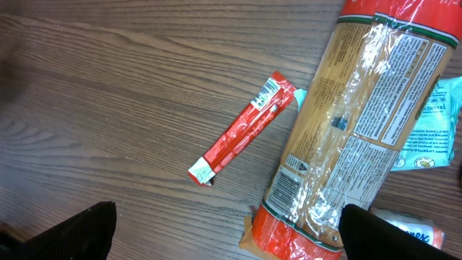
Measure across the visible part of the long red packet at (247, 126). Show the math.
True size ≈ 15.3 cm
Edge pixels: (198, 183), (287, 81)
Size in the image = √((287 − 198)² + (183 − 81)²) = 135 px
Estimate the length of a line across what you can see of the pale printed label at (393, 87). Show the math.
True size ≈ 1.9 cm
Edge pixels: (378, 79), (402, 92)
Size in the image = √((402 − 378)² + (92 − 79)²) = 27 px
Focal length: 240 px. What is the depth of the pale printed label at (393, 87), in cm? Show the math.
Distance = focal length × true size / size in the image = 240 × 1.9 / 27 = 16.9 cm
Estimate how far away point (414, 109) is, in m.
0.17
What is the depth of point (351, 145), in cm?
18.2
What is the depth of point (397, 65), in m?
0.16
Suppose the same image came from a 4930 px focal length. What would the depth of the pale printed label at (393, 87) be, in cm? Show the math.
Distance = focal length × true size / size in the image = 4930 × 1.9 / 27 = 346.9 cm
